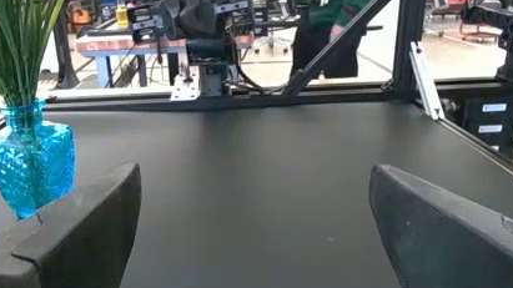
Query: How far apart are the jaw tips and the blue vase near (x=28, y=150), in millimetres?
Result: Approximately 359 mm.
